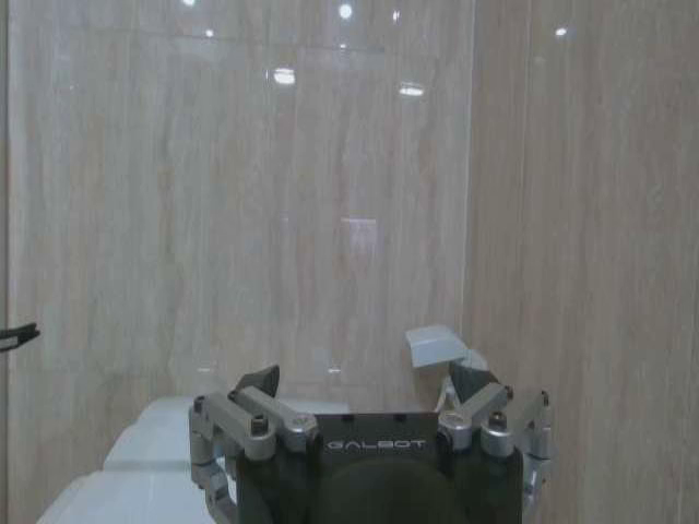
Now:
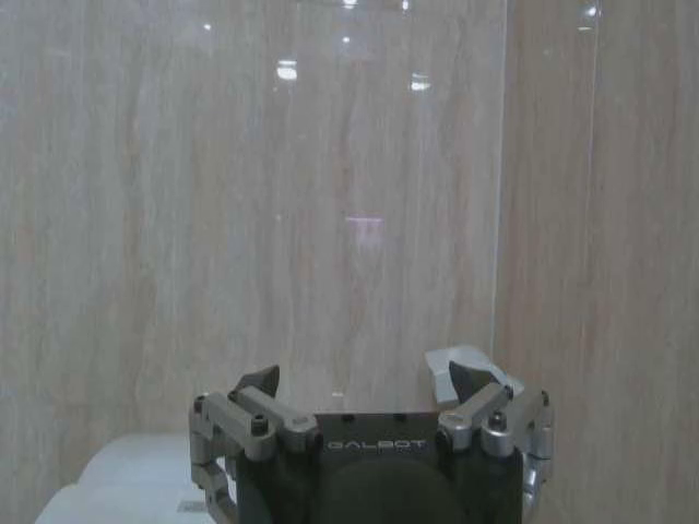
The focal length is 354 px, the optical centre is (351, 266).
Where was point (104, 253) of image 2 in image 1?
[143, 251]
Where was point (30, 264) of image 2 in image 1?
[83, 260]
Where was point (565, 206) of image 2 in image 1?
[508, 213]
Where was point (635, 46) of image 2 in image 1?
[546, 100]
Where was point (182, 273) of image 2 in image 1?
[208, 267]
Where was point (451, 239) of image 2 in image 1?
[428, 240]
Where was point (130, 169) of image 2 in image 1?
[165, 182]
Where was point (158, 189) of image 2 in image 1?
[188, 198]
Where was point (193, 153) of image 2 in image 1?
[217, 169]
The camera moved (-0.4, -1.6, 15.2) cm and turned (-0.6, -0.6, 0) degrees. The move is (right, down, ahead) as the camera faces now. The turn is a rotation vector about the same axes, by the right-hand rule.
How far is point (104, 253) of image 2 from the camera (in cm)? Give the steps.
Match in image 1: (143, 251)
Lens distortion: small
Corrected for the turn = (143, 251) rotated by (0.6, 0.6, 0) degrees = (148, 247)
Shift in x = 148 − 104 = 44 px
Pixels from centre = 148 − 351 = -203 px
Depth = (focal length × move right − pixels from centre × move ahead) ÷ shift = (354 × (-0.4) − (-203) × 15.2) ÷ 44 = (-141.6 − (-3085.6)) ÷ 44 = 2944 ÷ 44 = 66.9 cm
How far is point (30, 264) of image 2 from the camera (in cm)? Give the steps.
Match in image 1: (83, 260)
Lens distortion: small
Corrected for the turn = (83, 260) rotated by (0.6, 0.6, 0) degrees = (89, 256)
Shift in x = 89 − 30 = 59 px
Pixels from centre = 89 − 351 = -262 px
Depth = (focal length × move right − pixels from centre × move ahead) ÷ shift = (354 × (-0.4) − (-262) × 15.2) ÷ 59 = (-141.6 − (-3982.4)) ÷ 59 = 3840.8 ÷ 59 = 65.1 cm
